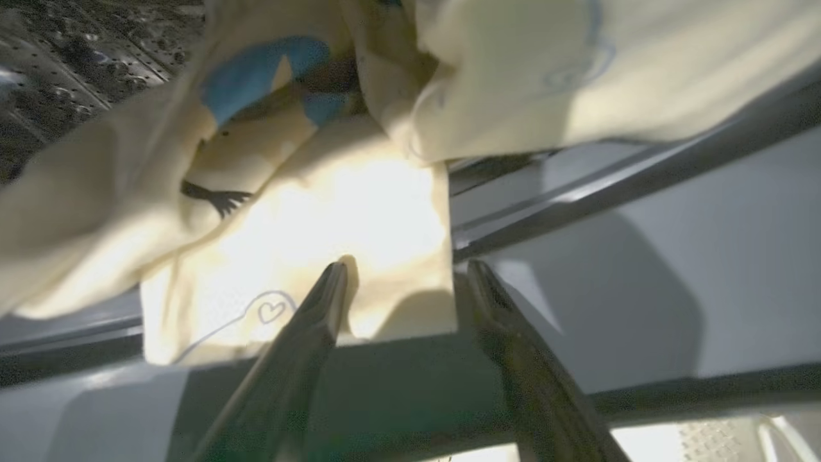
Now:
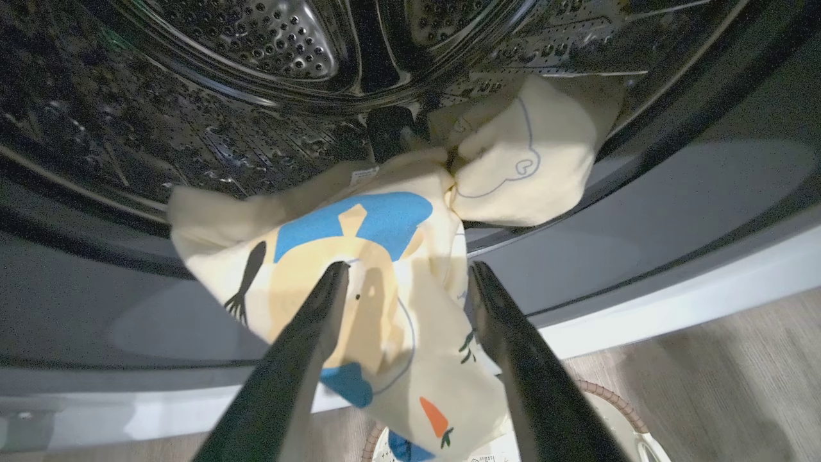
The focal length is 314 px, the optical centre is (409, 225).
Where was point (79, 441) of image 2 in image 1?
out of view
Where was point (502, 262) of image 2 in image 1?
[579, 277]
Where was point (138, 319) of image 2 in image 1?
out of view
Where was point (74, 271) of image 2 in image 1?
out of view
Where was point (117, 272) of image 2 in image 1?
out of view
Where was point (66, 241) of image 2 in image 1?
out of view
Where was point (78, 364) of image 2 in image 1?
out of view
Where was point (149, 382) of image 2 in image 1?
out of view
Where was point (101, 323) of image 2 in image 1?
out of view
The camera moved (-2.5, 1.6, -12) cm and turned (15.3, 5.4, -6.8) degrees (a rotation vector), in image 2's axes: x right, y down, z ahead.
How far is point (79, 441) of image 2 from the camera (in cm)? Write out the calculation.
In image 1: out of view, so can't triangulate
Depth ≈ 16.8 cm
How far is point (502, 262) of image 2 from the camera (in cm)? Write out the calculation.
In image 1: (579, 277)
Lens distortion: small
Corrected for the turn = (579, 277) rotated by (-15.3, -5.4, 6.8) degrees = (543, 384)
Shift in y = 384 − 262 = 122 px
Pixels from centre = 384 − 225 = 159 px
Depth = (focal length × move down − pixels from centre × move ahead) ÷ shift = (314 × 1.6 − 159 × (-12)) ÷ 122 = (502.4 − (-1908)) ÷ 122 = 2410.4 ÷ 122 = 19.8 cm
